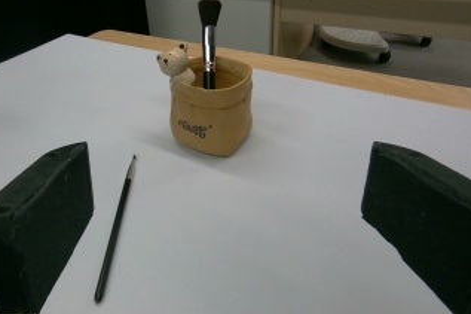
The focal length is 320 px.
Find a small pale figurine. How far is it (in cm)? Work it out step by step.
Location: (174, 58)
Endpoints: (161, 69), (187, 62)
Size in pixels = √((187 − 161)² + (69 − 62)²) = 27 px
Real size ≈ 2.4 cm
Depth = focal length × real size / size in pixels = 320 × 2.4 / 27 = 28.4 cm
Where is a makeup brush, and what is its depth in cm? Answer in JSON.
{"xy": [208, 5], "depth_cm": 31.4}
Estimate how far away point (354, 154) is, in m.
0.307
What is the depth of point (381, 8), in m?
1.271
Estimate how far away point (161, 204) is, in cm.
27.9
